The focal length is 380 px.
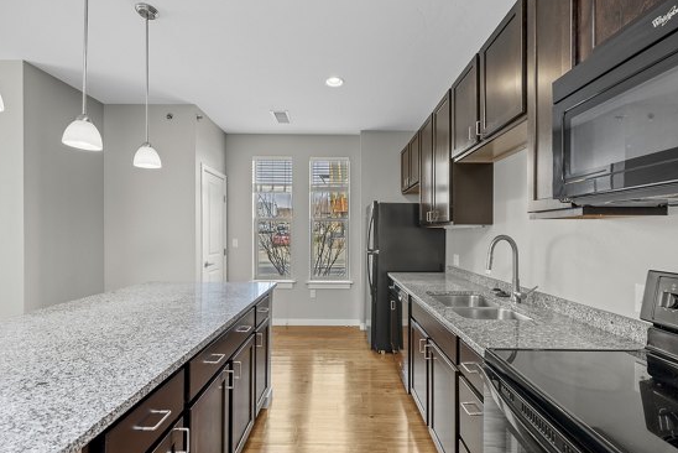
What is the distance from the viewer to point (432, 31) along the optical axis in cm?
261

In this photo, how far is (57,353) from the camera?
130cm

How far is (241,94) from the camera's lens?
383 cm

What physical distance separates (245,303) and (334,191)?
3392 mm

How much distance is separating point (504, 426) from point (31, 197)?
148 inches

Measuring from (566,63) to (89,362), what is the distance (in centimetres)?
193

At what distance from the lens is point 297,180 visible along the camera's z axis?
5391 mm

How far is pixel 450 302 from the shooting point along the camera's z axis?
2.69 m

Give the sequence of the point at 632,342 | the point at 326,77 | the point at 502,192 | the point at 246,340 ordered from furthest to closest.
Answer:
the point at 326,77 → the point at 502,192 → the point at 246,340 → the point at 632,342

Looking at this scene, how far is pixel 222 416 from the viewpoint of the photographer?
5.75 ft

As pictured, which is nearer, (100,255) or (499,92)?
(499,92)

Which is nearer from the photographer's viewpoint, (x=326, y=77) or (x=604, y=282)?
(x=604, y=282)

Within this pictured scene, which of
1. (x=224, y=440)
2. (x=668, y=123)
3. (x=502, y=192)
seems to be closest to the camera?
(x=668, y=123)

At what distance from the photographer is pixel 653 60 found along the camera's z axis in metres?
0.88

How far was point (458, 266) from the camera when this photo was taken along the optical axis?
12.2 feet

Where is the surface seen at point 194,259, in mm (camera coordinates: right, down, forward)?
(-1572, 359, 4170)

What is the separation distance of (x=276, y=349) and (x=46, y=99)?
3222mm

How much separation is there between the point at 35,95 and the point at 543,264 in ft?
13.4

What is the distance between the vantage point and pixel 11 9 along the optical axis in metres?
2.42

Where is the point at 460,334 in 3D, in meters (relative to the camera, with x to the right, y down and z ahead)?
(0.54, 0.48, 1.68)

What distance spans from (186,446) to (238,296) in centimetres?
111

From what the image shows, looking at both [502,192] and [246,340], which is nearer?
[246,340]

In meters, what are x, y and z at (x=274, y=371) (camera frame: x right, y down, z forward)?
(-0.62, 1.38, 3.60)
